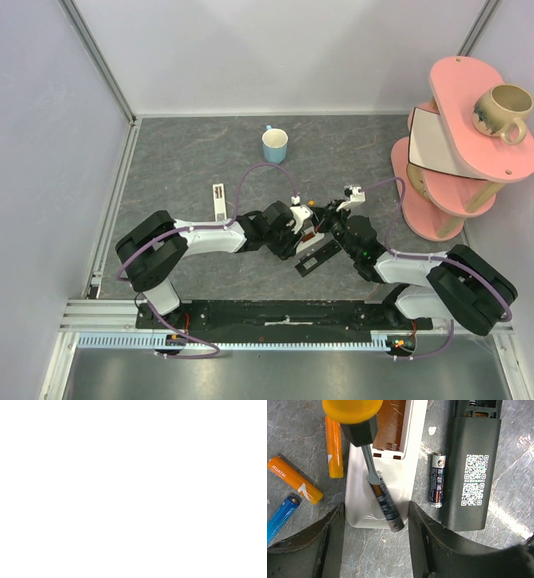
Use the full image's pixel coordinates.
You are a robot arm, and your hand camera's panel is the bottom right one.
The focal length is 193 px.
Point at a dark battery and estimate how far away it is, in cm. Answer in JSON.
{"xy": [388, 507], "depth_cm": 13.4}
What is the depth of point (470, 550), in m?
0.062
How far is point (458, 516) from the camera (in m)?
0.154
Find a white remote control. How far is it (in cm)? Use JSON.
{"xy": [389, 438], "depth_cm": 13.5}
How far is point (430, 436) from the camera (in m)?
0.151
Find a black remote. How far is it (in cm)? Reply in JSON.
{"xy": [475, 463], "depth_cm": 14.6}
